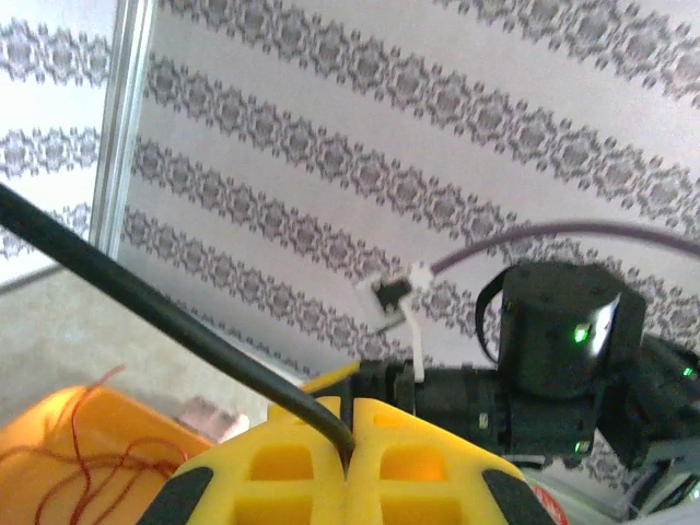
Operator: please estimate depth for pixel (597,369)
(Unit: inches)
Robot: It's 9.5 in away.
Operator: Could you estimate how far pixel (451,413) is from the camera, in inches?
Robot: Close to 10.3 in.
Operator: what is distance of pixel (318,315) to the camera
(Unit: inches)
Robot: Pixel (318,315) sits about 29.2 in away.
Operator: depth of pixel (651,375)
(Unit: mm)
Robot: About 254 mm.
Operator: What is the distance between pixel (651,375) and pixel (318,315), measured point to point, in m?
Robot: Roughly 0.539 m in a straight line.
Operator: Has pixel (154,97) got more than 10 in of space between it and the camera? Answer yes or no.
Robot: yes
